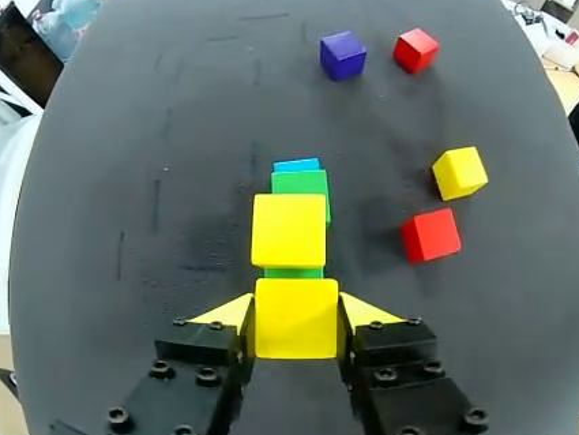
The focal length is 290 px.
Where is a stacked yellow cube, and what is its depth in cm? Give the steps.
Pixel: (289, 229)
Opposite edges: (288, 194), (288, 269)
Span in pixels = 269 - 194 = 75 px
Real span ≈ 3.3 cm
Distance = focal length × real span / span in pixels = 290 × 3.3 / 75 = 12.8 cm
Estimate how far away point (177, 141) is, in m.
0.240
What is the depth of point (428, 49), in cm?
22.8
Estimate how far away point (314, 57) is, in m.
0.264
